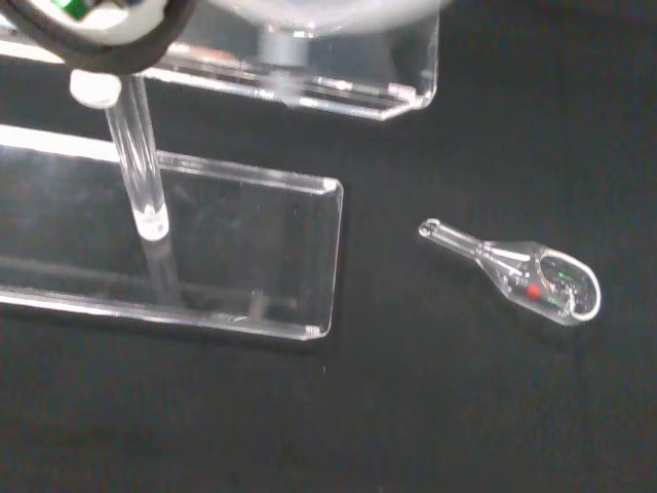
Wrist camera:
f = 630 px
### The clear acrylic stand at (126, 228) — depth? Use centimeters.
Around 34.0 cm.

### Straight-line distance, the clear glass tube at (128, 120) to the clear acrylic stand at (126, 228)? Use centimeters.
Around 11.5 cm.

